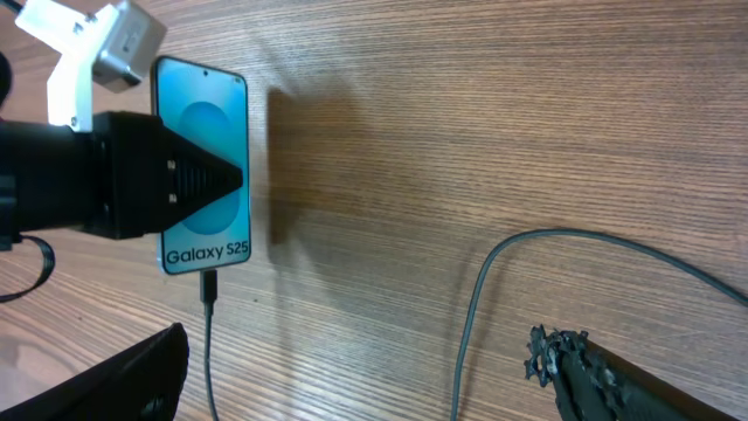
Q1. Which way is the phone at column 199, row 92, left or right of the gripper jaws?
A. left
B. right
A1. A

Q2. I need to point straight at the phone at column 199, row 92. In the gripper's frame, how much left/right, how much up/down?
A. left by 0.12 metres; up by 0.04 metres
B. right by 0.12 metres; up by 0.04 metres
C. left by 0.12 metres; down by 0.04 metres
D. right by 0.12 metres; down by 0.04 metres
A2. A

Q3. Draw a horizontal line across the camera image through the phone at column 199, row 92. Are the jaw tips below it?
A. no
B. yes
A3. B

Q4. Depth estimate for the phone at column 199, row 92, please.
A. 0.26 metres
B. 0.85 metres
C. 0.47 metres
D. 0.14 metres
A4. A

